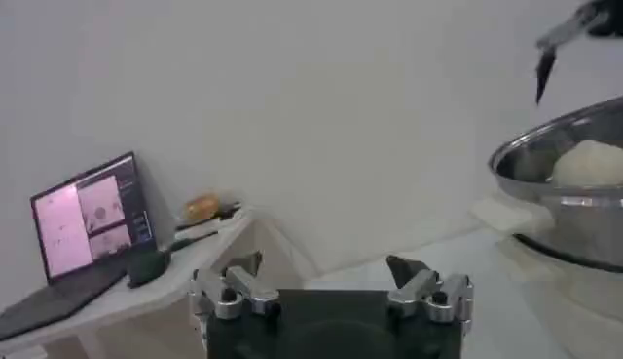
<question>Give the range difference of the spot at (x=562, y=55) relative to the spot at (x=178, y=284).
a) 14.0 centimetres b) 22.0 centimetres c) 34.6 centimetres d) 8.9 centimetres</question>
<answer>d</answer>
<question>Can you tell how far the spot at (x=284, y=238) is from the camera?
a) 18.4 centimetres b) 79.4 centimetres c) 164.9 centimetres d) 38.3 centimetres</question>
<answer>b</answer>
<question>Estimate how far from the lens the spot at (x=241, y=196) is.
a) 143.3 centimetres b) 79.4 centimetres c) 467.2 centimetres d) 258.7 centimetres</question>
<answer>b</answer>
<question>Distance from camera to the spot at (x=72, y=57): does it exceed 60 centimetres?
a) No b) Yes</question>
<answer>b</answer>
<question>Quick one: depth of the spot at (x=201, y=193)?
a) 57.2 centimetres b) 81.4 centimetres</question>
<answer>b</answer>
